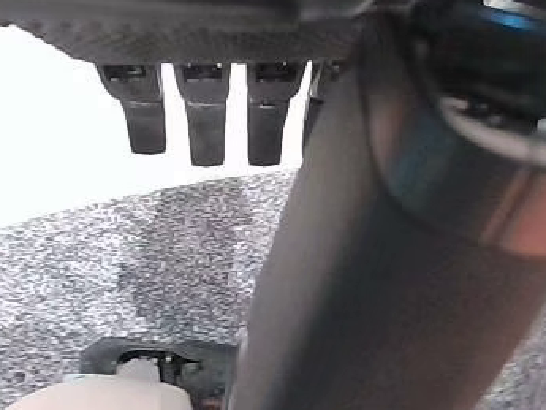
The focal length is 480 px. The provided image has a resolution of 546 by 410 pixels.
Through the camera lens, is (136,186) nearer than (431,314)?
No

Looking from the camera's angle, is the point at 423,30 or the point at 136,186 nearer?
the point at 423,30

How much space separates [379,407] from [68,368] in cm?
41.7

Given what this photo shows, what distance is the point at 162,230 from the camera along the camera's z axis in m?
0.461

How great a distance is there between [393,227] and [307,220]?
0.017 m

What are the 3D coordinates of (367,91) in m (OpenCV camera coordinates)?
(0.012, -0.014, 0.061)

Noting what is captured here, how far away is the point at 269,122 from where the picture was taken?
0.169 meters

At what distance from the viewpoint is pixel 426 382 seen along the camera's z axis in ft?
0.233

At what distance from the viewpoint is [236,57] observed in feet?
0.256

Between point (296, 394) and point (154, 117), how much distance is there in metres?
0.101

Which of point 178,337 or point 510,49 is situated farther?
point 178,337

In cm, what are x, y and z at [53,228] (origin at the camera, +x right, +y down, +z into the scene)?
(-21.1, 2.3, 43.9)

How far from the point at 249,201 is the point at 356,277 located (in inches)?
16.83

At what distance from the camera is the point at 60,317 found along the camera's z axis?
0.430 m

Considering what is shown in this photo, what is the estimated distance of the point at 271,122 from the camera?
0.169 m

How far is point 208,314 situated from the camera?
46.3 centimetres

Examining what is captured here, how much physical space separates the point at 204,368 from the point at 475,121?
40.9 cm

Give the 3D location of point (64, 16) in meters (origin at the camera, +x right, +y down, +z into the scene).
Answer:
(-0.027, -0.024, 0.058)

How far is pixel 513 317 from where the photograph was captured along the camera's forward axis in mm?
65

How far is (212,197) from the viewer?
0.481 metres
